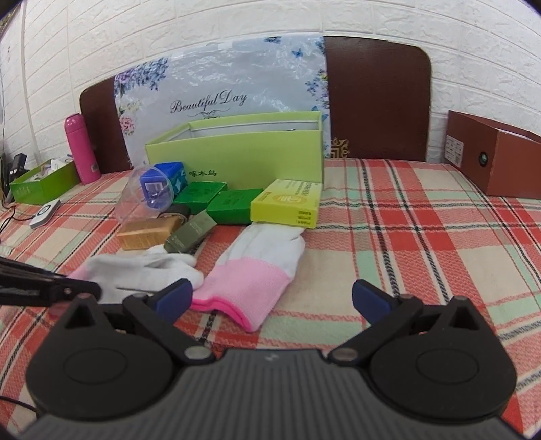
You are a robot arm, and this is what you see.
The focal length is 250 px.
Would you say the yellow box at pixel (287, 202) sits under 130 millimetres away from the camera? No
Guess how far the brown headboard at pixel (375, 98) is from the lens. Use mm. 409 millimetres
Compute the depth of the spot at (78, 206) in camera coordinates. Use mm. 412 millimetres
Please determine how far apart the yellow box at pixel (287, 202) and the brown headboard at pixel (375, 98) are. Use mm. 321 millimetres
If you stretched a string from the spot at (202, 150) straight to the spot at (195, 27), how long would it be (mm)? 313 millimetres
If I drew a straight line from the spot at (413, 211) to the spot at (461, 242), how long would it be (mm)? 82 millimetres
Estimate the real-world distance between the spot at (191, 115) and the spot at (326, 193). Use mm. 335 millimetres
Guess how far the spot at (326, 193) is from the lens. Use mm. 353 millimetres
